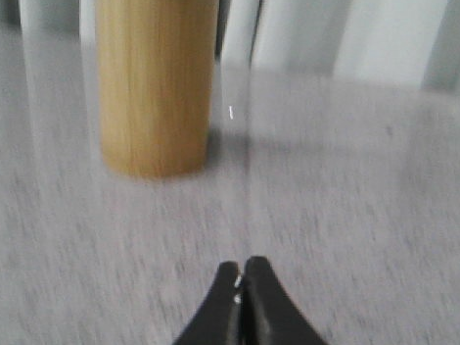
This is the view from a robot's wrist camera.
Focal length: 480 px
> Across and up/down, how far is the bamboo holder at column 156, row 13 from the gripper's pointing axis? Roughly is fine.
5 centimeters to the left, 5 centimeters up.
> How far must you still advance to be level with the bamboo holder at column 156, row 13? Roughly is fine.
20 centimeters.
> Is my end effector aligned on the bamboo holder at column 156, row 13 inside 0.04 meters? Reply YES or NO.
NO.
